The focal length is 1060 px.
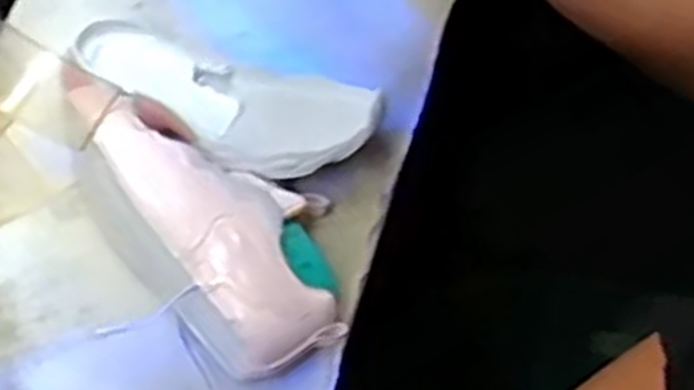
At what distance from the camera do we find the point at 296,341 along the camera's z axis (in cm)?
59.2

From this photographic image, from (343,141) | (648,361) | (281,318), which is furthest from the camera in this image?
(343,141)

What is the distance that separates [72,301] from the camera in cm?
64.9

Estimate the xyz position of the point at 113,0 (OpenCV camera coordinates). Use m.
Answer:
(-0.165, -0.137, 0.744)

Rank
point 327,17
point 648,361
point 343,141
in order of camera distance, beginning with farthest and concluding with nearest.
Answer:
point 327,17, point 343,141, point 648,361

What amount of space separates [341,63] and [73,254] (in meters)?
0.226

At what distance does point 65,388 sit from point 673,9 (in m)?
0.410

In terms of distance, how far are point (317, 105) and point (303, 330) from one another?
152 mm

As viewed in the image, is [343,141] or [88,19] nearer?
[343,141]

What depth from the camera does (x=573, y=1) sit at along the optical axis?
0.643m

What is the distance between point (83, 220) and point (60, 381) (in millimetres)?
106

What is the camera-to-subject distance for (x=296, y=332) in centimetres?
59.0

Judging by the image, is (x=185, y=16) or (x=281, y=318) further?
(x=185, y=16)

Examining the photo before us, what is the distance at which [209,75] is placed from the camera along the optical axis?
0.685m

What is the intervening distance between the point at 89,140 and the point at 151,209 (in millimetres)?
54

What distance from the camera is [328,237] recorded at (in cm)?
66.2

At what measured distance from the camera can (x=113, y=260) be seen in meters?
0.656

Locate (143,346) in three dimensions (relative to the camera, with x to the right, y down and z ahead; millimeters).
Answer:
(-121, 90, 618)

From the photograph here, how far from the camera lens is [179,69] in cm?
68.5

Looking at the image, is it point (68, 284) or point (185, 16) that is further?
point (185, 16)

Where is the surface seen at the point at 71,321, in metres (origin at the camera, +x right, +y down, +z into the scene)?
(-0.171, 0.078, 0.641)

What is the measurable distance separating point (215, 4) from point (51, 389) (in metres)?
0.291

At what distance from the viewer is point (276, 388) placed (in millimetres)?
612
